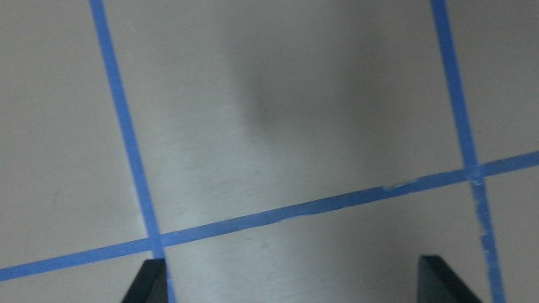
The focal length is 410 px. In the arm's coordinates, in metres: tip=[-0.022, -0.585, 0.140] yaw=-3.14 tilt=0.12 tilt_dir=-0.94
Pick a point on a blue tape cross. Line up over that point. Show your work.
Blue tape cross: at (477, 181)
Spot straight below the gripper: (289, 191)
Gap right in the picture ≈ 0.134 m
Gap up in the picture ≈ 0.007 m
Picture right, in the arm's axes = (cos(yaw), sin(yaw)) = (cos(-3.14), sin(-3.14)) = (-1.000, -0.002)
Picture up, in the arm's axes = (-sin(yaw), cos(yaw)) = (0.002, -1.000)
Move = gap right × picture right + gap up × picture up = 0.134 × (-1.000, -0.002) + 0.007 × (0.002, -1.000) = (-0.134, -0.007) m
New position = tip + move = (-0.022, -0.585) + (-0.134, -0.007) = (-0.156, -0.592) m
Distance to move = √((-0.134)² + (-0.007)²) = 0.134 m
Lined up already (within 0.02 m)? 0.134 ≥ 0.02, so no
